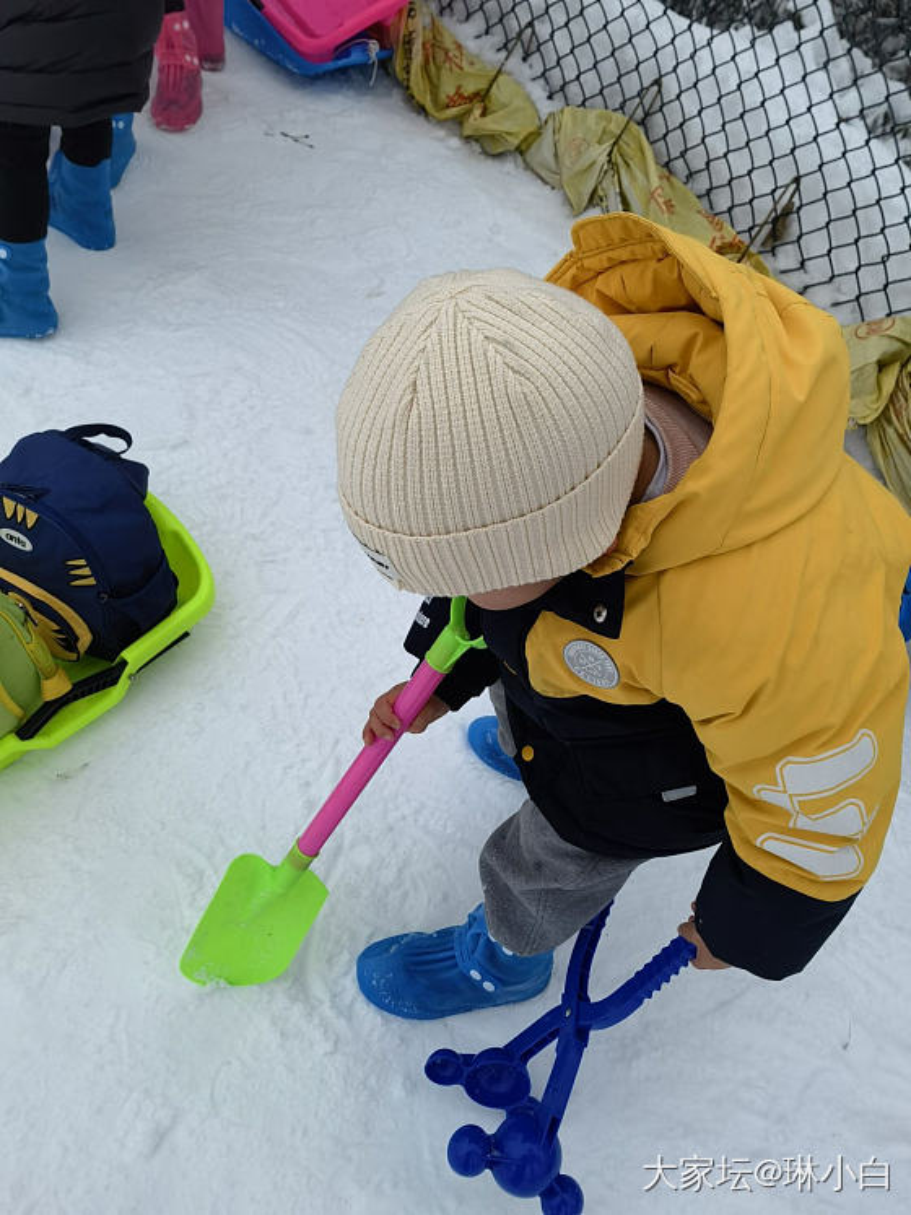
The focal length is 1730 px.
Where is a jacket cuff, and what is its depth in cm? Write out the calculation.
Pixel: (762, 918)
Edge pixels: (700, 892), (822, 944)
Size in pixels = √((822 - 700)² + (944 - 892)²) = 133 px
Real size ≈ 9.3 cm
Distance = focal length × real size / size in pixels = 1730 × 9.3 / 133 = 121.0 cm
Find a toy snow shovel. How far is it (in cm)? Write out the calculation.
Pixel: (292, 885)
Edge pixels: (204, 983), (464, 602)
Size in pixels = √((464 - 204)² + (983 - 602)²) = 461 px
Real size ≈ 39.8 cm
Distance = focal length × real size / size in pixels = 1730 × 39.8 / 461 = 149.4 cm
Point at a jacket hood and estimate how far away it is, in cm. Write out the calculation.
Pixel: (724, 381)
Edge pixels: (649, 222), (770, 534)
Size in pixels = √((770 - 649)² + (534 - 222)²) = 335 px
Real size ≈ 21.7 cm
Distance = focal length × real size / size in pixels = 1730 × 21.7 / 335 = 112.1 cm
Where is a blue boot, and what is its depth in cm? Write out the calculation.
Pixel: (448, 971)
Edge pixels: (358, 976), (552, 966)
Size in pixels = √((552 - 358)² + (976 - 966)²) = 194 px
Real size ≈ 17.0 cm
Distance = focal length × real size / size in pixels = 1730 × 17.0 / 194 = 151.6 cm
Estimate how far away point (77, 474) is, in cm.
163.5
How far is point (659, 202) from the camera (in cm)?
224.9
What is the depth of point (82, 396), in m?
1.944
